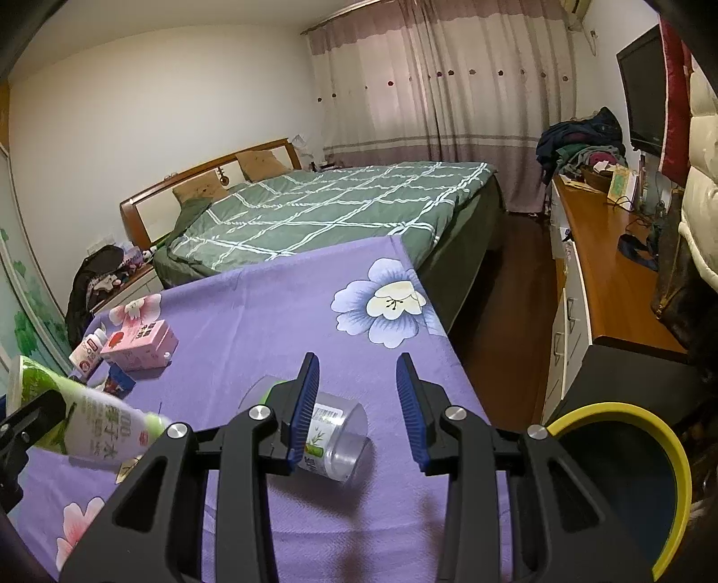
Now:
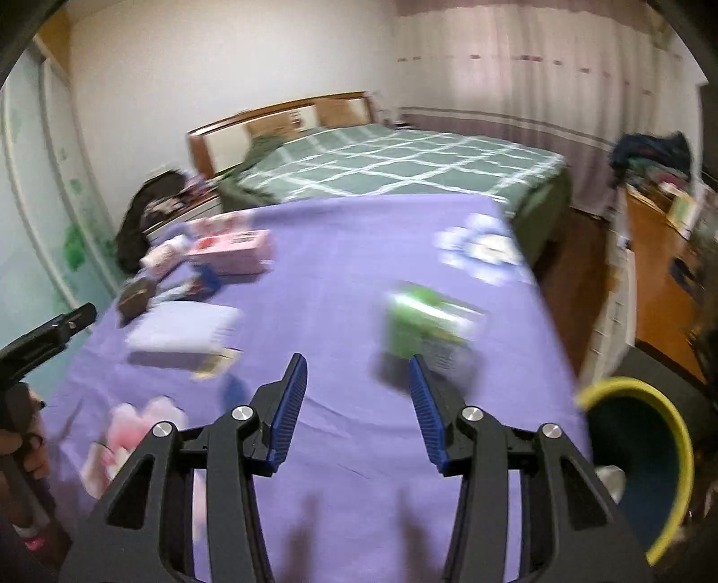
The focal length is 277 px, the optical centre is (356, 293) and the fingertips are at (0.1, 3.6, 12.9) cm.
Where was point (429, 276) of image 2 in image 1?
[322, 350]
